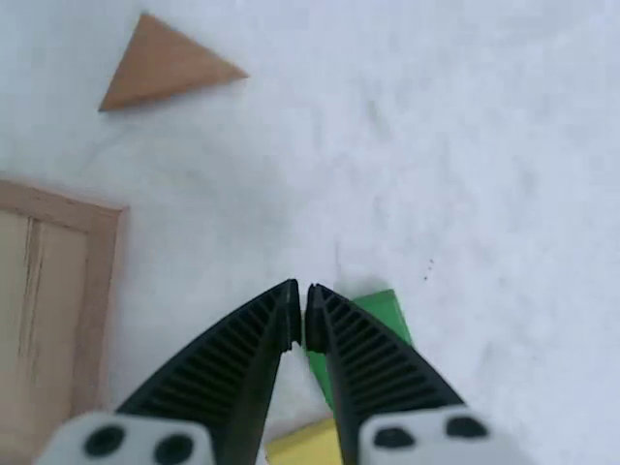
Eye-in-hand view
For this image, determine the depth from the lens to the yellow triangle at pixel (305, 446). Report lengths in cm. 16.1 cm.
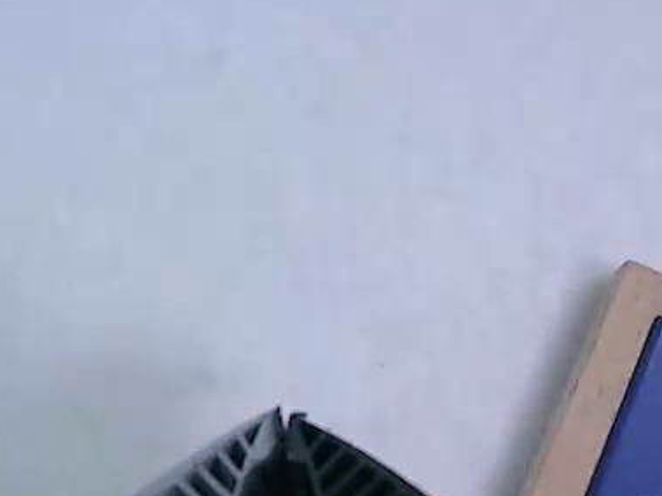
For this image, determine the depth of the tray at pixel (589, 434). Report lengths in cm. 15.2 cm.
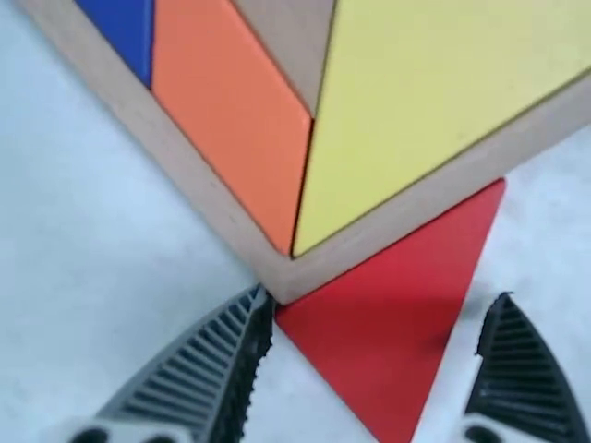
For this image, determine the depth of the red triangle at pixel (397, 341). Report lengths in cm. 12.1 cm.
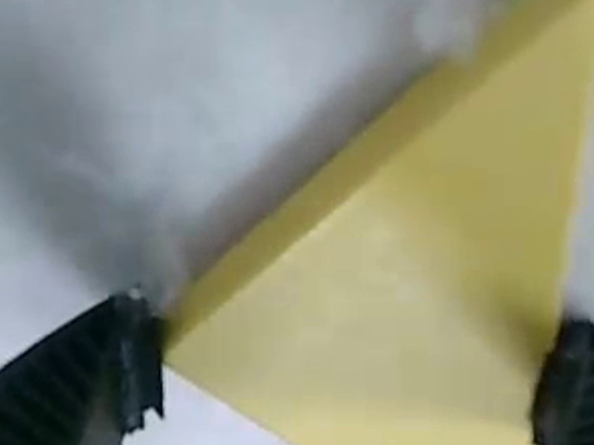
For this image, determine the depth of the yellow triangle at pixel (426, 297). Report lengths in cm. 11.2 cm.
